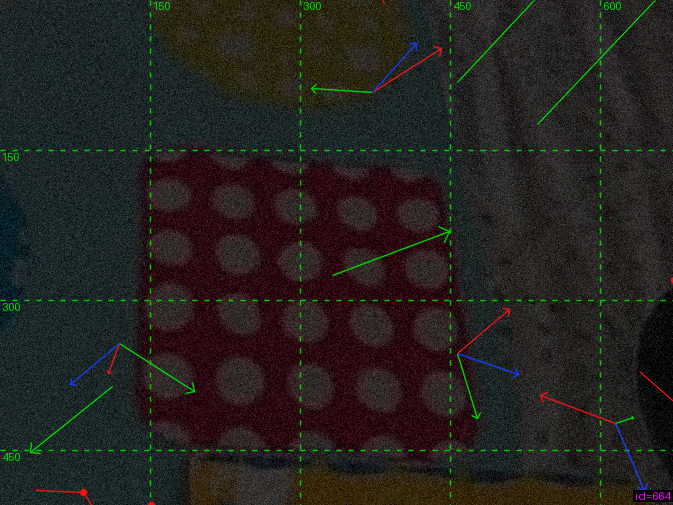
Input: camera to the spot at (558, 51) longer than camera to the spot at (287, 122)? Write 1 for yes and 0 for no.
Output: 1
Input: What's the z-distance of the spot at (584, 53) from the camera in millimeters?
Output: 599 millimetres
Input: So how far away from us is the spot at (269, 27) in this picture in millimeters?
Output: 541 millimetres
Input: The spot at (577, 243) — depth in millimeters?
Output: 511 millimetres
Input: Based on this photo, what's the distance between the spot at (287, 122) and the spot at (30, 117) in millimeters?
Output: 119 millimetres
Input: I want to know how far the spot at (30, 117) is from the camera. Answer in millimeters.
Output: 464 millimetres
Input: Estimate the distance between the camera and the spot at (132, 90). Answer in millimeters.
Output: 491 millimetres
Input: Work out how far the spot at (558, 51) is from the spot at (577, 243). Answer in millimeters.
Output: 135 millimetres
